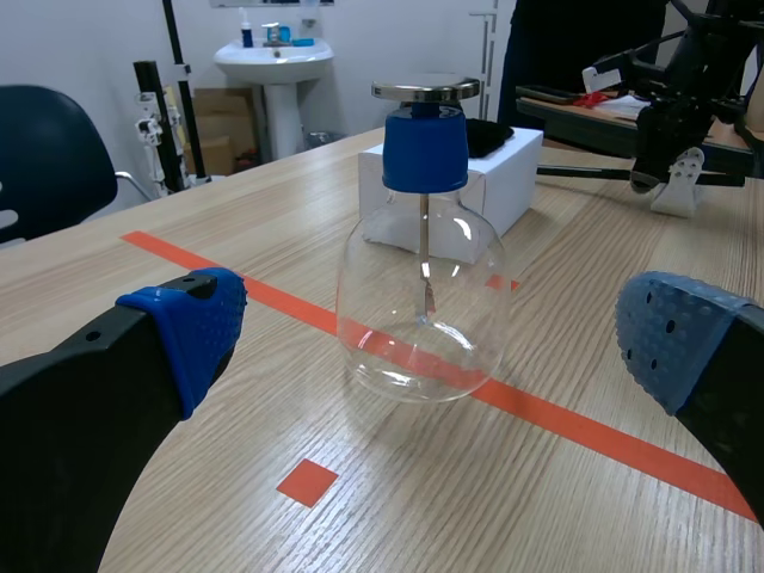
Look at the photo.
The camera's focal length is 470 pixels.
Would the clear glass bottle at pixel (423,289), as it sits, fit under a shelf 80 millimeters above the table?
No.
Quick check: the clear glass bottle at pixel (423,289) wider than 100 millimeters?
No.
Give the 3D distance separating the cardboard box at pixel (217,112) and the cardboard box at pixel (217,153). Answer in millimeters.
262 millimeters.
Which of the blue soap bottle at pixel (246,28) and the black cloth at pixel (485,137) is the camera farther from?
The blue soap bottle.
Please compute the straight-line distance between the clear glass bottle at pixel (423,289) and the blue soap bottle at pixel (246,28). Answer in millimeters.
2494 millimeters.
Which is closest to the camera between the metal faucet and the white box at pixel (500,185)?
The white box.
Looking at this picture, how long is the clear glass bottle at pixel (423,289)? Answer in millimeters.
139 millimeters.
